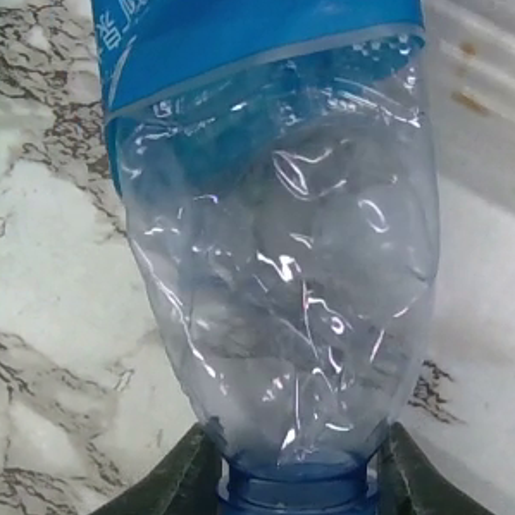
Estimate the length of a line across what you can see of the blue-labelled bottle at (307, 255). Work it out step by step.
True size ≈ 6.0 cm
Edge pixels: (143, 273), (438, 242)
Apparent size = √((438 − 143)² + (273 − 242)²) = 297 px
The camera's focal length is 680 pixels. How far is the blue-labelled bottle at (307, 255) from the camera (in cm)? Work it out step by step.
Distance from the camera = focal length × true size ÷ apparent size = 680 × 6.0 ÷ 297 = 13.7 cm
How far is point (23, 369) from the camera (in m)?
0.17
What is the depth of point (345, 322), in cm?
13.1
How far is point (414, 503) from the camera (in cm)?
9.7
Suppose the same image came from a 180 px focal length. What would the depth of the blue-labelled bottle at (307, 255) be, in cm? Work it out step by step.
Distance from the camera = focal length × true size ÷ apparent size = 180 × 6.0 ÷ 297 = 3.6 cm
